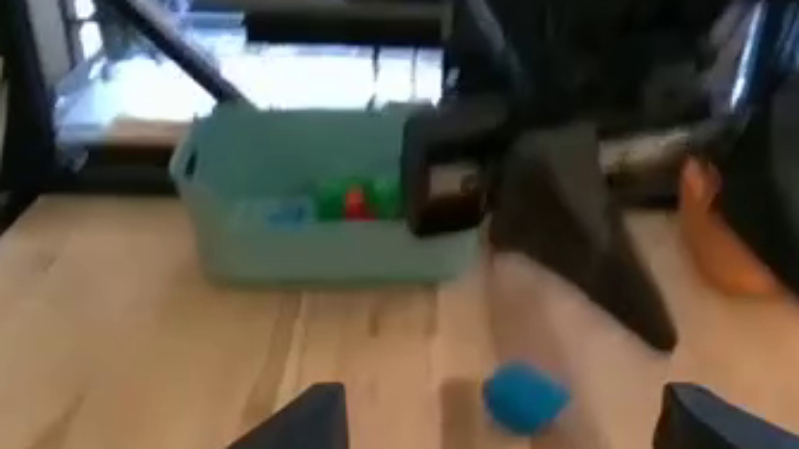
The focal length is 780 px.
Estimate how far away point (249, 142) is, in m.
0.567
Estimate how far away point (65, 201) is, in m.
0.602
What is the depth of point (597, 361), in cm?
45.3
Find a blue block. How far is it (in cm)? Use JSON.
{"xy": [525, 397], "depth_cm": 39.1}
